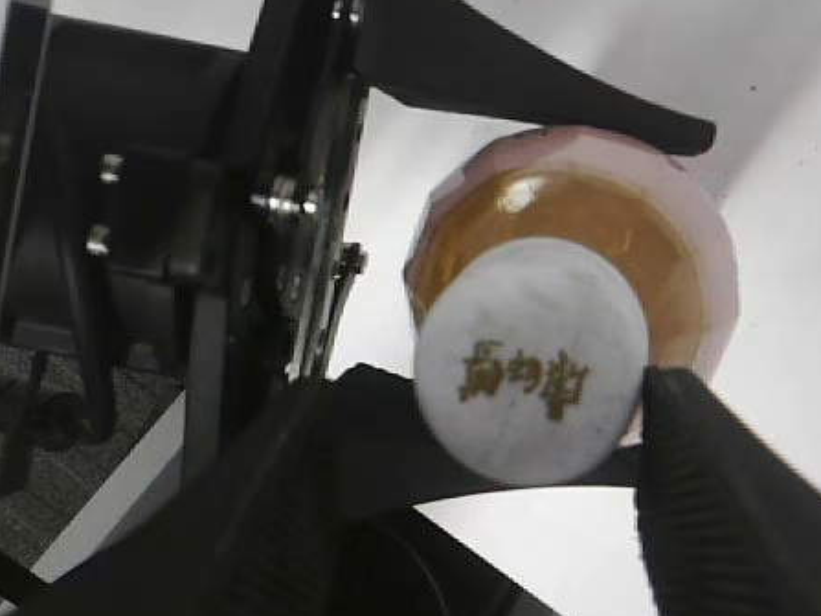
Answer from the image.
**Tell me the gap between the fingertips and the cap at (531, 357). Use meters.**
roughly 0.016 meters

